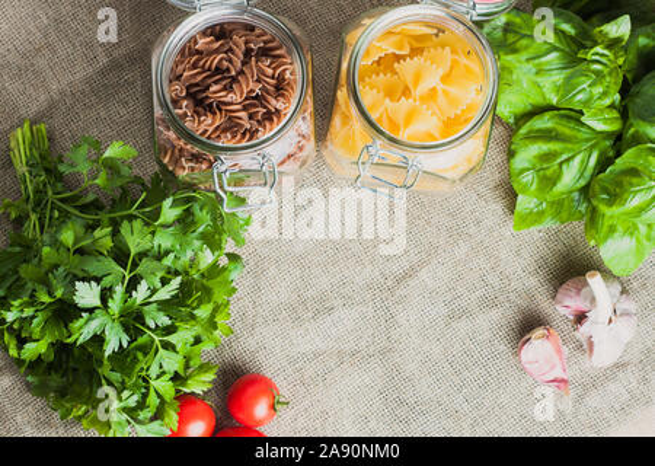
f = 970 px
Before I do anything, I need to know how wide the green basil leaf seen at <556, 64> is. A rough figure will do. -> 2 in
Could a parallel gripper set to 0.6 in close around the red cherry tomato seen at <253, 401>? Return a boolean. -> false
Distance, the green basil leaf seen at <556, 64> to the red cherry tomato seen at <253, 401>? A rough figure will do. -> 11 in
